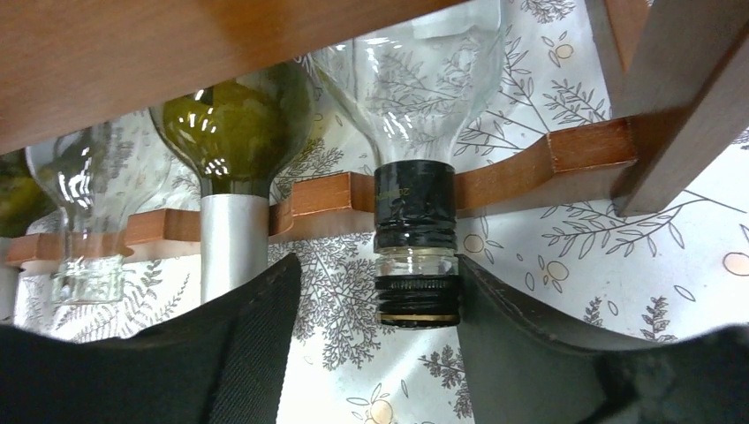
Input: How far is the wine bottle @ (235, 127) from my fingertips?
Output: ~8.2 centimeters
